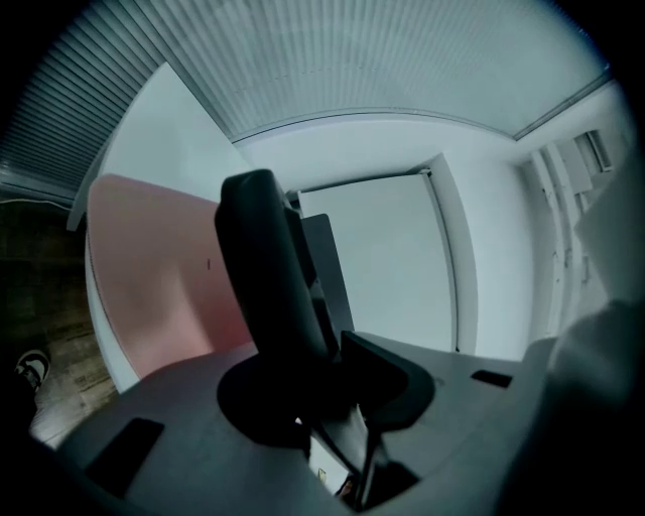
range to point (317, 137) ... 0.473 meters
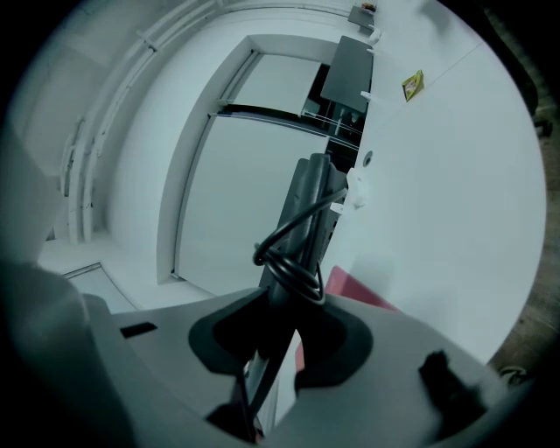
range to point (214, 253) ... 0.825 meters
